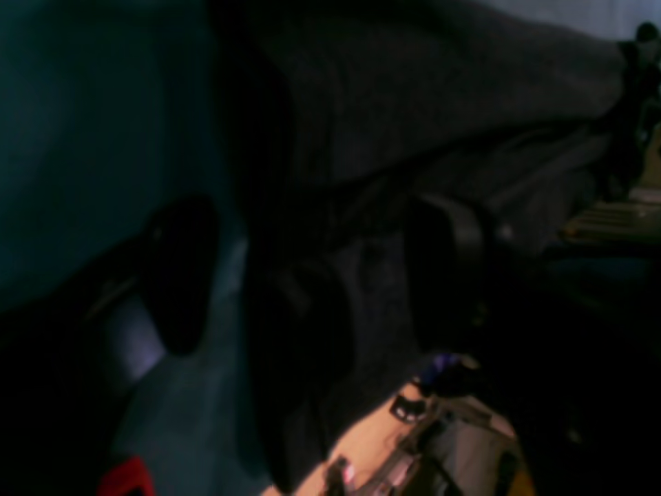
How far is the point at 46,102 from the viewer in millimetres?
75

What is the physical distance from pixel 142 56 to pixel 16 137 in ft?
0.11

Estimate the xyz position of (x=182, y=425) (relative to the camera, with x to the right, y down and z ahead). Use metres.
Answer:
(-0.048, 0.057, 0.119)

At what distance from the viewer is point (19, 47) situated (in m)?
0.07

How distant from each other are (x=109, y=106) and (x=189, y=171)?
0.02 m

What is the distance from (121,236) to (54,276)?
0.055 feet

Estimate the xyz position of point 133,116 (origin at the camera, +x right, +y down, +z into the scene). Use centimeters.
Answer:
(-4.7, -3.1, 8.8)

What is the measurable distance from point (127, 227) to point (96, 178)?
1.3 centimetres

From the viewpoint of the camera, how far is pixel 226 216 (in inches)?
4.30

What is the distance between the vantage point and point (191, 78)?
9.5cm

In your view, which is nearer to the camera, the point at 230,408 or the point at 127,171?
the point at 127,171

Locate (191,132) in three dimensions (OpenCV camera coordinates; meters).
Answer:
(-0.037, -0.031, 0.099)

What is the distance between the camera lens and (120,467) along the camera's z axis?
0.339 ft

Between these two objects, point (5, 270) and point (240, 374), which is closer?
point (5, 270)

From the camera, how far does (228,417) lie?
0.13 metres

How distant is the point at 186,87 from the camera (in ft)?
0.31

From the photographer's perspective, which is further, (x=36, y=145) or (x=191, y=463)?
(x=191, y=463)

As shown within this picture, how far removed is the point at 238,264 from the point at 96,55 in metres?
0.06

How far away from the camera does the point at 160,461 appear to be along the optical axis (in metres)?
0.12

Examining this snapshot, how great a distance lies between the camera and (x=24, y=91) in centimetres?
7.1

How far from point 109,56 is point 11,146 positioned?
2.8cm
